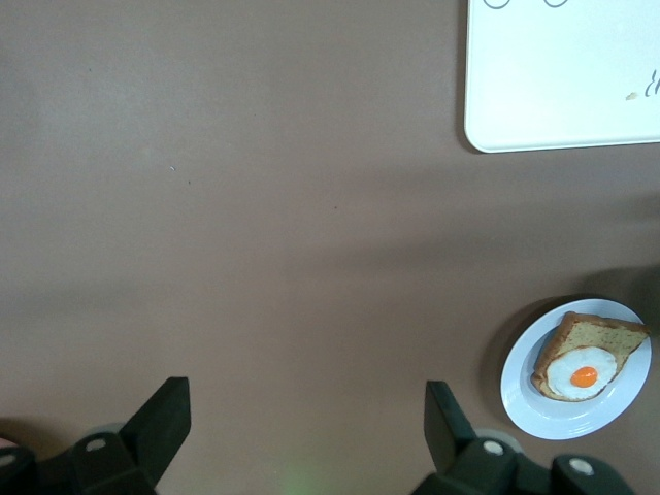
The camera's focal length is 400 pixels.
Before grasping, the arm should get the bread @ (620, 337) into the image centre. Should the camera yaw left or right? right
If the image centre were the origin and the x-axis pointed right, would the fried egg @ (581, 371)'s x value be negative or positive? positive
